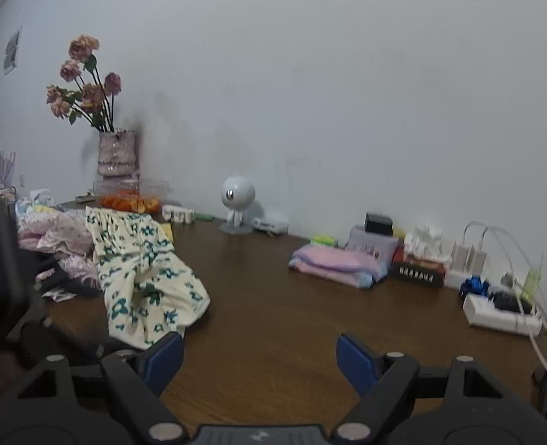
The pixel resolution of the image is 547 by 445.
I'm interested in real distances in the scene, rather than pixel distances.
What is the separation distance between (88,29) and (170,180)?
89.8 cm

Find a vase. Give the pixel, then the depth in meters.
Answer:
(115, 153), 0.929 meters

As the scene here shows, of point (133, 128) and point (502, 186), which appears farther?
point (133, 128)

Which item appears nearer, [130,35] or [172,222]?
[172,222]

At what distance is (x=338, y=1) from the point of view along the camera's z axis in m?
0.63

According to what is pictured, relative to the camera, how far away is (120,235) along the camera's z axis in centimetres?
53.0

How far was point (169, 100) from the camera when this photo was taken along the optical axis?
0.92 meters

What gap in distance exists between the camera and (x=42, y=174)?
1420 mm

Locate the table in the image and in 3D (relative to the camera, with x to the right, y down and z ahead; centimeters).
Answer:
(282, 322), at (1.2, 13.0, 40.5)

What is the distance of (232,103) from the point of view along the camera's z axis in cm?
81.8

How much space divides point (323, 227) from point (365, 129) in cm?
25.5

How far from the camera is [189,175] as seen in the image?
92.5 centimetres

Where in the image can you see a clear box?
(127, 196)

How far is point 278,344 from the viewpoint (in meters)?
0.35

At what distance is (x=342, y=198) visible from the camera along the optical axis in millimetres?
730

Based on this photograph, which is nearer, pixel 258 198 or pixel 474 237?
pixel 474 237

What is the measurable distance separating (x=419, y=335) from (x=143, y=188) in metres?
0.84

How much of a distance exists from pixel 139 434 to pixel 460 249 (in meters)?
0.66

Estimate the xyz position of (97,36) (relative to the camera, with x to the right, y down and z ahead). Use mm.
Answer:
(-723, -812, 1035)

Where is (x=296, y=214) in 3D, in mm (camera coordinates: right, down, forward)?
(58, -21, 793)
